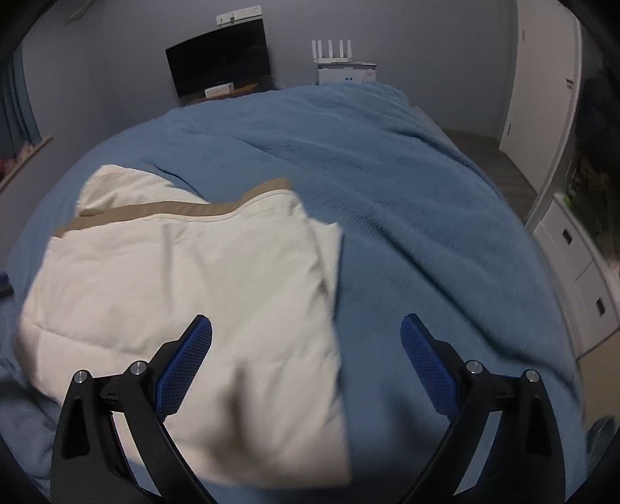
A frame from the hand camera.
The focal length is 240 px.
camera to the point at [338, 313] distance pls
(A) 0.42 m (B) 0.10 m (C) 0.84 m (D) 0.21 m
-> D
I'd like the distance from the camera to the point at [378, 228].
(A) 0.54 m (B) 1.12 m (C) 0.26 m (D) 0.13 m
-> C
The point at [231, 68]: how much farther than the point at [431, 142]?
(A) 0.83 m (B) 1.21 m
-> A
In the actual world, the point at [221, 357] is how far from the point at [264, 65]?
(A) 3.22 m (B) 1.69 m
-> B
